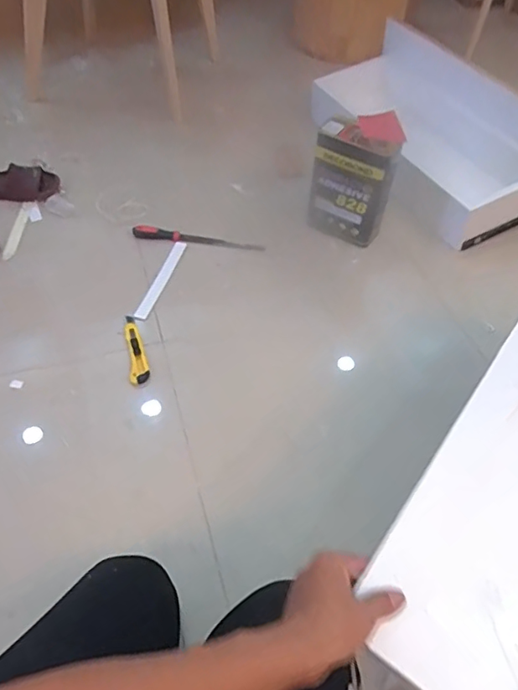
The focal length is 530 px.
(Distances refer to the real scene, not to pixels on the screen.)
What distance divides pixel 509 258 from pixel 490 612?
89.4 cm

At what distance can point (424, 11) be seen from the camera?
1940 mm

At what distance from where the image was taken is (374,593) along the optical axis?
1.568 ft

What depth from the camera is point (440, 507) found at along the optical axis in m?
0.54

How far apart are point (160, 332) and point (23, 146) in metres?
0.66

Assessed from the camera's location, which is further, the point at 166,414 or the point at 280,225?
the point at 280,225

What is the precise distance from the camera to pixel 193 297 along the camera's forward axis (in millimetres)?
1076

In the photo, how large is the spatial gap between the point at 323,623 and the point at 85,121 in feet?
4.50

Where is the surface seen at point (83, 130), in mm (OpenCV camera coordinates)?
(-454, -556, 1378)

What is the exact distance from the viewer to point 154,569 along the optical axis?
65.6 cm

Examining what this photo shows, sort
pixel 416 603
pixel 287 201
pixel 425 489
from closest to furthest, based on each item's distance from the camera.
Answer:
pixel 416 603 → pixel 425 489 → pixel 287 201

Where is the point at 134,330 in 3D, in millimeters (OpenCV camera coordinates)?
(-236, -28, 1011)

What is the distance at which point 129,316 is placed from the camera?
3.380 ft

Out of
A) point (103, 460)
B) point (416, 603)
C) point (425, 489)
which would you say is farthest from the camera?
point (103, 460)

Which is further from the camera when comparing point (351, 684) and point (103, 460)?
point (103, 460)

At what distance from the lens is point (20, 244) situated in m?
1.14

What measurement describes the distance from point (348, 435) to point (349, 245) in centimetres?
49.5

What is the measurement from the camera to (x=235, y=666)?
0.36 m

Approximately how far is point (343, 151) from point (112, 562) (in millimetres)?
851

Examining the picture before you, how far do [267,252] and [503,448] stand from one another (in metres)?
0.71

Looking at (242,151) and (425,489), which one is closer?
(425,489)

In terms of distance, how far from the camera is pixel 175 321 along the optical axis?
41.21 inches

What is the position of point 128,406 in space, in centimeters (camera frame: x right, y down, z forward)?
(-22.9, 10.8, 93.8)
